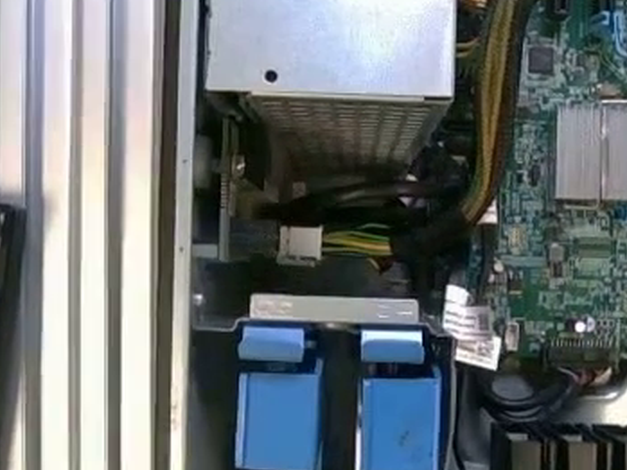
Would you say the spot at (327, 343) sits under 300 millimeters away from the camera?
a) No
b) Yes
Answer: b) Yes
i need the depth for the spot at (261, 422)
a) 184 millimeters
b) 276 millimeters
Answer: a) 184 millimeters
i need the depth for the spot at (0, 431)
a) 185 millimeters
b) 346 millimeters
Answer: b) 346 millimeters
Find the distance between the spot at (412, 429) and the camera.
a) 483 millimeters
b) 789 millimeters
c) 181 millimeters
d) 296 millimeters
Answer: c) 181 millimeters
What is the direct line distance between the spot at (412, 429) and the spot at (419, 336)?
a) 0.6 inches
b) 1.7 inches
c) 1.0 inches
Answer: c) 1.0 inches
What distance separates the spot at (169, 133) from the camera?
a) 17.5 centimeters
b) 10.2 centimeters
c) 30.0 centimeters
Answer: a) 17.5 centimeters
